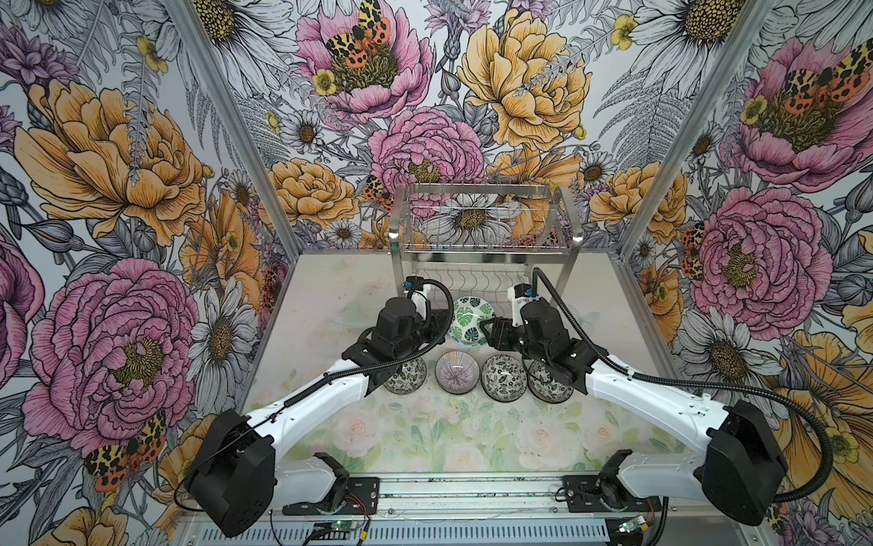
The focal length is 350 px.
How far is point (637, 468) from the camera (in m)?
0.615
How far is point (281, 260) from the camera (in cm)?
117.3
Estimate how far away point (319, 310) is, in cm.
106.0
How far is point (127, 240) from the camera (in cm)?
60.4
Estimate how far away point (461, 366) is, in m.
0.915
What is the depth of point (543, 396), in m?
0.871
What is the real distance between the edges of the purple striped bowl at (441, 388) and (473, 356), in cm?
11.3
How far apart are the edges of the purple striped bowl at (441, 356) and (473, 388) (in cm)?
11.7
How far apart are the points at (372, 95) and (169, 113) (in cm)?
42.7
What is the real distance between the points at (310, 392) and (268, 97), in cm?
76.0
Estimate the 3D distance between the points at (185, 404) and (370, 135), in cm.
77.8
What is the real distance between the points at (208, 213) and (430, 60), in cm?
63.3
